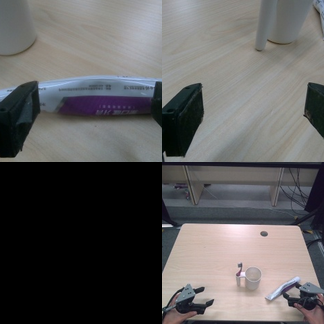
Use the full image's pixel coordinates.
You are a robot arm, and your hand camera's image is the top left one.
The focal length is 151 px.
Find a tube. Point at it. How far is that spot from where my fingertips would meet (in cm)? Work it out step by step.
Where the fingertips would meet: pixel (93, 87), depth ≈ 11.2 cm
Tube: pixel (101, 96), depth ≈ 13.2 cm
Ahead = object depth − fingertip depth = 13.2 − 11.2 = 2.0 cm
Right of the fingertips ≈ 0.9 cm
Down from the fingertips ≈ 0.9 cm
Distance = √(ahead² + right² + down²) = √(2.0² + 0.9² + 0.9²) = 2.4 cm
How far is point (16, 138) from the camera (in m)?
0.066
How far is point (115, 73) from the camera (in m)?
0.179
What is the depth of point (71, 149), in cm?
12.8
